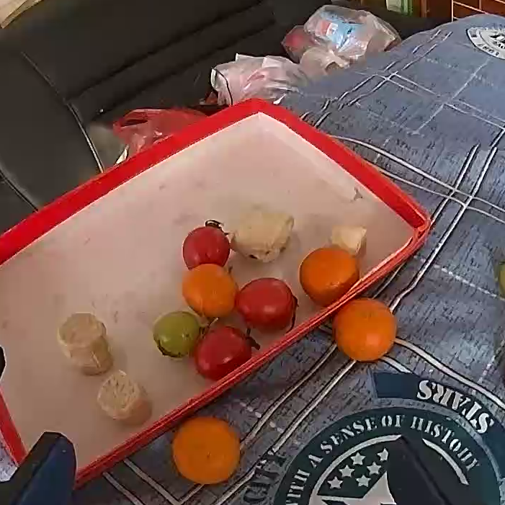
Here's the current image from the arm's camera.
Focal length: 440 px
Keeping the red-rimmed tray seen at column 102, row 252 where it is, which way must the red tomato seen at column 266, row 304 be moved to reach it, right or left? left
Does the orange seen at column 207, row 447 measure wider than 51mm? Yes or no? No.
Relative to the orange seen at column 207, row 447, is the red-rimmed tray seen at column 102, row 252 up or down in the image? up
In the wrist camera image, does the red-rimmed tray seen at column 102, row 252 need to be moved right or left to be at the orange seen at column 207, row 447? right
